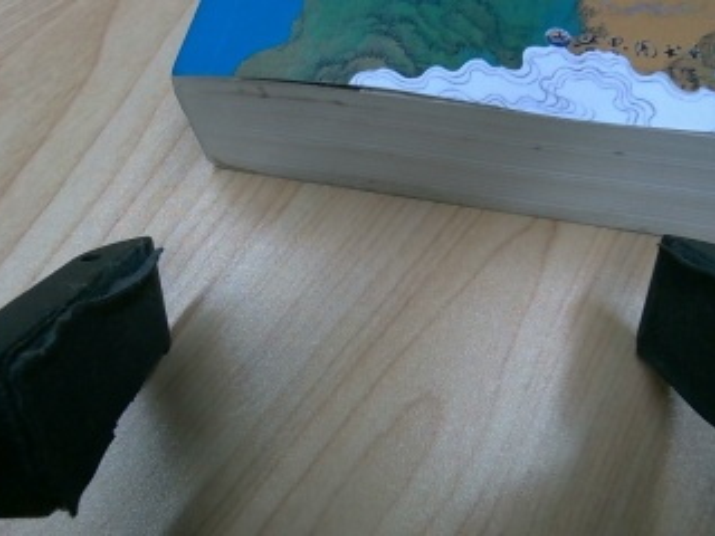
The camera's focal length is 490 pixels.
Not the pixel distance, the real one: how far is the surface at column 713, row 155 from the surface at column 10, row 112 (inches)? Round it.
Measured point to point, the surface at column 713, row 155 and the surface at column 10, row 112 are 6in apart.
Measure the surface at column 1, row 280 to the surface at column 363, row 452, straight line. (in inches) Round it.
Measured in 3D, the distance from the surface at column 1, row 280 to the surface at column 363, row 452 is 3in.
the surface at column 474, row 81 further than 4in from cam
no
